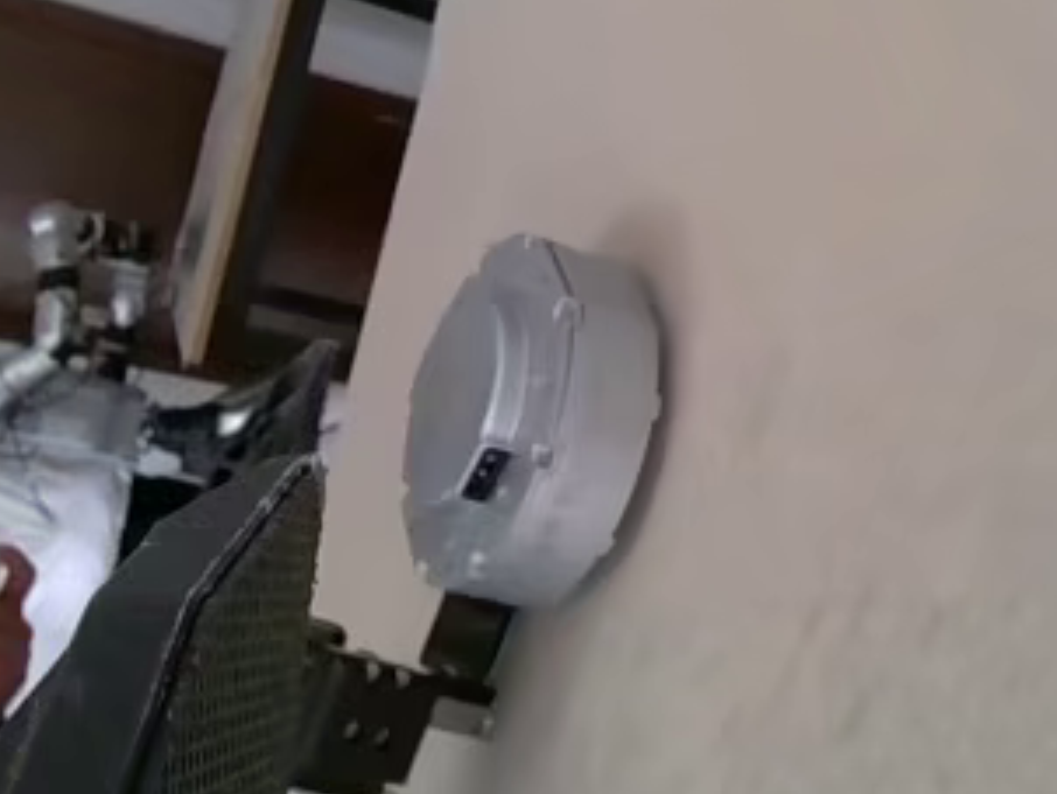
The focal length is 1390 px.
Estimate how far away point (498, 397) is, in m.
0.336
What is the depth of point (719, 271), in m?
0.320
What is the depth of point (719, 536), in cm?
29.2
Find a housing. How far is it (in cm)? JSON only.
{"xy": [530, 417], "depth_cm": 33.3}
